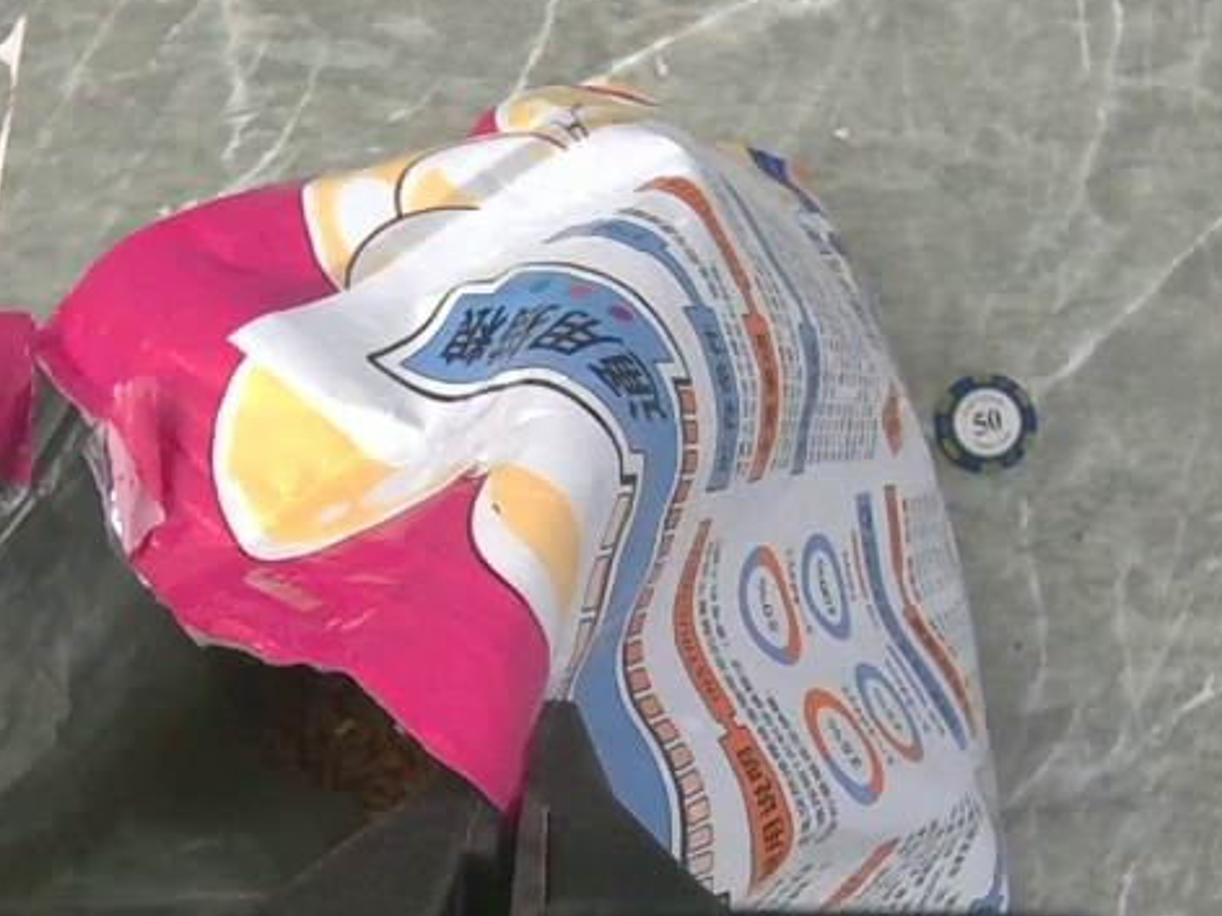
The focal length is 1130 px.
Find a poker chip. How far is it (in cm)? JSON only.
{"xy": [987, 421], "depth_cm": 44.9}
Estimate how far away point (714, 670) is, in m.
0.20
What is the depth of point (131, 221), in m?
0.45
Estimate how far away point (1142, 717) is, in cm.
45.0
